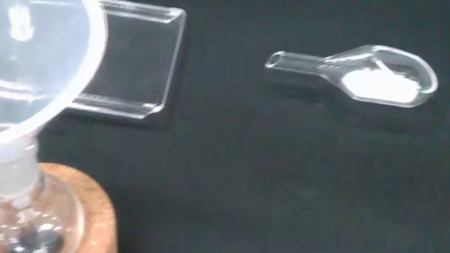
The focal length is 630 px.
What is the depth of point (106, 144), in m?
0.377
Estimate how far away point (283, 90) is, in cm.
41.2
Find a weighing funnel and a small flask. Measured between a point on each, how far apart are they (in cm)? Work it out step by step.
Weighing funnel: pixel (377, 76), depth: about 40.2 cm
Small flask: pixel (28, 226), depth: about 28.4 cm
Offset in the image plane: about 20.8 cm
Depth offset = 40.2 - 28.4 = 11.8 cm
Distance = sqrt(offset in the image plane^2 + depth offset^2) = sqrt(20.8^2 + 11.8^2) = 23.9 cm
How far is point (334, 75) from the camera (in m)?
0.407
